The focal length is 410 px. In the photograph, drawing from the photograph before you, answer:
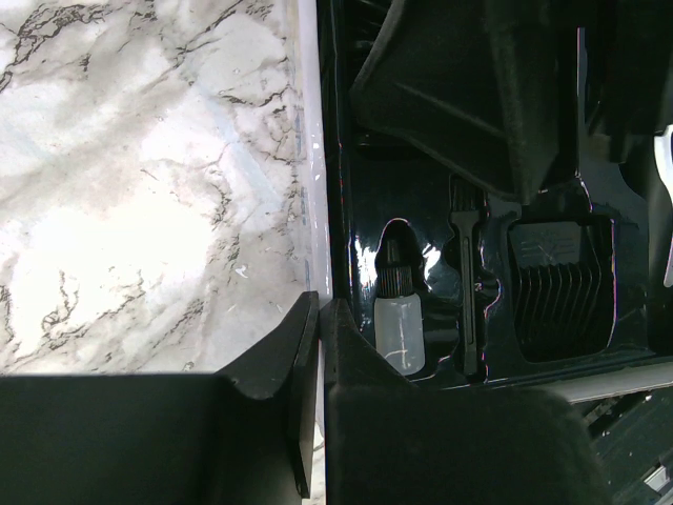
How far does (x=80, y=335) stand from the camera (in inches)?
7.29

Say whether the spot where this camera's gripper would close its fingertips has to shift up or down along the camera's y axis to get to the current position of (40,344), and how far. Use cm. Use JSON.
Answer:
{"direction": "down", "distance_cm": 2.0}

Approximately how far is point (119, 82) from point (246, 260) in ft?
0.317

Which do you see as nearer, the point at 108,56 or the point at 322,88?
the point at 322,88

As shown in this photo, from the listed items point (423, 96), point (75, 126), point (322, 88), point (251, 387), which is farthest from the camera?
point (75, 126)

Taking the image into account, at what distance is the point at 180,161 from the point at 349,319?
0.121m

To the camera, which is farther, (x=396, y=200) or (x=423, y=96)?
(x=396, y=200)

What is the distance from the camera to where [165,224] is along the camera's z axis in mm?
189

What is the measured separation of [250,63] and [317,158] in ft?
0.239

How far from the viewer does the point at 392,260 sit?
16.3 centimetres

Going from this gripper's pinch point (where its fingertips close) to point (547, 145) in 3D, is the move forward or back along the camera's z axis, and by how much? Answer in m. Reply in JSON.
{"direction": "back", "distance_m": 0.044}

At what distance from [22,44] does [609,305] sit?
0.278m

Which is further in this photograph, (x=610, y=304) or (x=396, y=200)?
(x=610, y=304)

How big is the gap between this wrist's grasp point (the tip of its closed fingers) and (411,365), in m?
0.046

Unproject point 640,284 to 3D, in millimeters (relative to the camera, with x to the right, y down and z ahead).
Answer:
(137, 12, 185)

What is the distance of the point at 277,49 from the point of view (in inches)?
7.61

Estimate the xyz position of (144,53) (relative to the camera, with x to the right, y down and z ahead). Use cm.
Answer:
(-8.7, -9.1, 18.2)

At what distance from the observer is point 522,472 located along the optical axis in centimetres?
2.9

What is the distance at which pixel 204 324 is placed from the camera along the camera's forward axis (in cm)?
19.6

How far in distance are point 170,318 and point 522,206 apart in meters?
0.165

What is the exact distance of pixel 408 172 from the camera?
16.2 centimetres

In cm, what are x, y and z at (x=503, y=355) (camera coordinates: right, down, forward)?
(6.9, 4.1, 17.4)

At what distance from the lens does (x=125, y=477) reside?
0.094ft

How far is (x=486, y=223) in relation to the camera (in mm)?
169

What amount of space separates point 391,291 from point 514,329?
58 millimetres

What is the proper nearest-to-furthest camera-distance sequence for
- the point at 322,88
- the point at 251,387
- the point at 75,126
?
the point at 251,387, the point at 322,88, the point at 75,126

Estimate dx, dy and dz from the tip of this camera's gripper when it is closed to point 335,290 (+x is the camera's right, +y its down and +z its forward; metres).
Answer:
(0.005, -0.006, 0.010)
